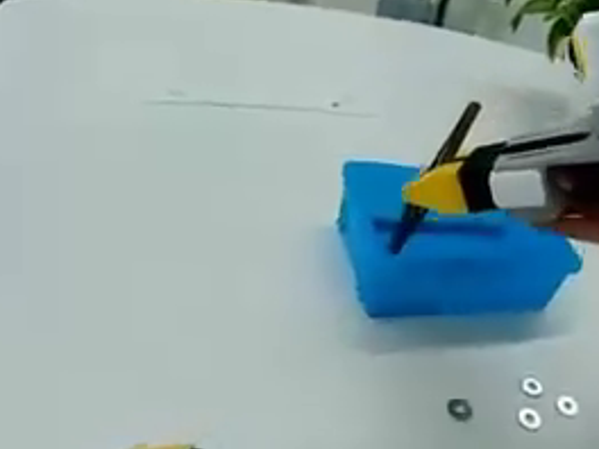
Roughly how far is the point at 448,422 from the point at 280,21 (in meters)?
0.81

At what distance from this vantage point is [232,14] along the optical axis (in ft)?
2.83

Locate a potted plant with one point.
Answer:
(586, 3)

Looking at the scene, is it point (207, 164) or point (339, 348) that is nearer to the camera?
point (339, 348)

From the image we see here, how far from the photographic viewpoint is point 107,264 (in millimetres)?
324

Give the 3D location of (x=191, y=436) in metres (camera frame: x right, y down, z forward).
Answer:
(-0.063, 0.110, 0.235)

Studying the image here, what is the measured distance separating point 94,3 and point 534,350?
3.159 ft

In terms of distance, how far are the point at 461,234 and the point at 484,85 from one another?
0.49 metres

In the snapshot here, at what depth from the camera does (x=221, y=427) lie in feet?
0.79

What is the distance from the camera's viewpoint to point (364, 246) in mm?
306

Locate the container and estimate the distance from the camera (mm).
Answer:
(450, 268), 294 mm

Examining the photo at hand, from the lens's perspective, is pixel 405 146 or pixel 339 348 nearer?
pixel 339 348

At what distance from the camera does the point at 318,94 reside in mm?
607

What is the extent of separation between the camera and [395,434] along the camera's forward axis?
249mm

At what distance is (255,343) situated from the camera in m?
0.29

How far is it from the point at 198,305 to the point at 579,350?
28.0cm

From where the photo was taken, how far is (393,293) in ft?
1.00

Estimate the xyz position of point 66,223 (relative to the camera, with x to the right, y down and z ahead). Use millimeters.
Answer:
(-187, -1, 349)

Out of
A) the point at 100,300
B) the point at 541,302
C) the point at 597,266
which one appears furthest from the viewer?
the point at 597,266
